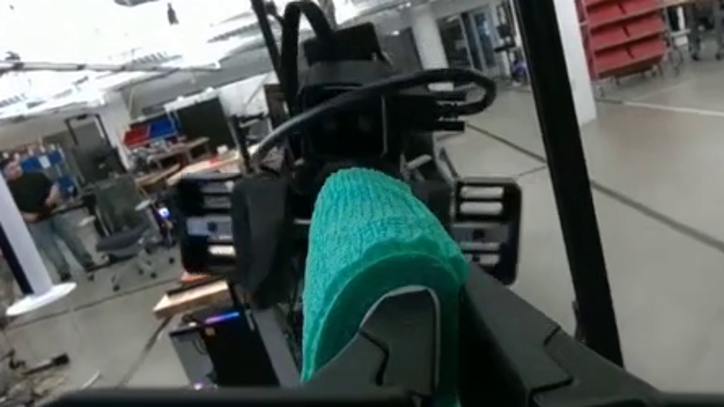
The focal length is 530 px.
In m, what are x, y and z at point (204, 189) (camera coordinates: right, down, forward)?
(-0.078, -0.007, 0.265)

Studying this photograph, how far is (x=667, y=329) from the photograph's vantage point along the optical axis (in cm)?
222.7

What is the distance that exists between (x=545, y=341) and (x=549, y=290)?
115.69 inches

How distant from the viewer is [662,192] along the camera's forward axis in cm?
342.1

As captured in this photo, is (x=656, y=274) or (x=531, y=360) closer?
(x=531, y=360)

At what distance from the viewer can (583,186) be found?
60.7cm

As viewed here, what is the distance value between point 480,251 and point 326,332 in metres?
0.16

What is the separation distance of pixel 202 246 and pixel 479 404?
0.701ft

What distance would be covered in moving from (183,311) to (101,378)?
4.552ft

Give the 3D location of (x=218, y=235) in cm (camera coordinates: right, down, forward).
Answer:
(-7.1, 1.6, 26.8)

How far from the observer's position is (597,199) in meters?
3.69

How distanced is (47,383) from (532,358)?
393.5 centimetres

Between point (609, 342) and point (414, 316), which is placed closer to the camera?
point (414, 316)

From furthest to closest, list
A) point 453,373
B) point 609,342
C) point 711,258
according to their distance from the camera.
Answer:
point 711,258 > point 609,342 > point 453,373

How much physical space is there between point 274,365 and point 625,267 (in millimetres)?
1908

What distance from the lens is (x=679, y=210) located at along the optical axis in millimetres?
3137

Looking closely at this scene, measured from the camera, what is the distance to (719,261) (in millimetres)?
2571

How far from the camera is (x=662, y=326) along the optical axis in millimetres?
2246

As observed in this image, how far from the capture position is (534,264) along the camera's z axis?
309.3 centimetres

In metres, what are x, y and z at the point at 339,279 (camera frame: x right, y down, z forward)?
(-0.004, 0.014, 0.096)

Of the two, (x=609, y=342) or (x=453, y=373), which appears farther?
(x=609, y=342)

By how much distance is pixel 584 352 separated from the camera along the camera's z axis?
6.6cm

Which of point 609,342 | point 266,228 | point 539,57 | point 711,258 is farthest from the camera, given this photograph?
point 711,258
